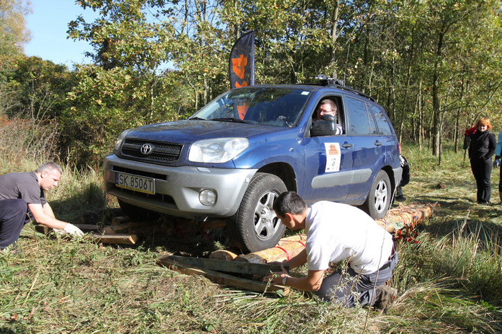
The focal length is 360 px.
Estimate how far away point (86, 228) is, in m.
4.20
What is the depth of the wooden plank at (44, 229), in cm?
413.7
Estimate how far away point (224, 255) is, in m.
3.53
